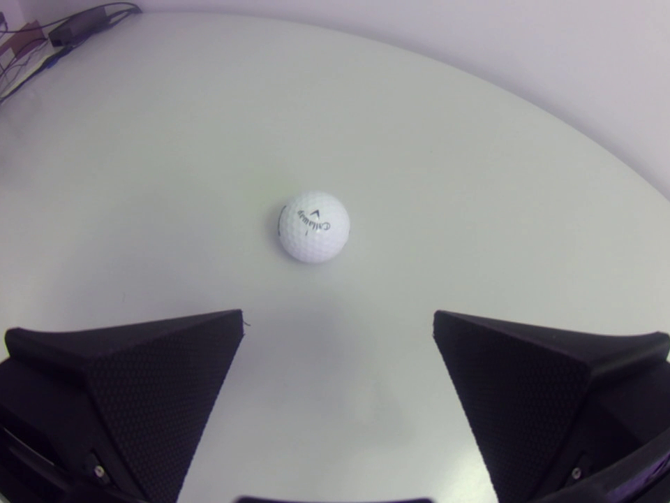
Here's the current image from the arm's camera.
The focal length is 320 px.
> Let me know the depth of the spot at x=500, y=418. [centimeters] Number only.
6.6
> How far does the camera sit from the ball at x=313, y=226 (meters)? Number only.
0.173
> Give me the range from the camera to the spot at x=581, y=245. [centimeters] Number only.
21.5
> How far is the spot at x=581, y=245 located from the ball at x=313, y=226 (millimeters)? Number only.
226
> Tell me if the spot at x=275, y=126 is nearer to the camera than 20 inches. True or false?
True
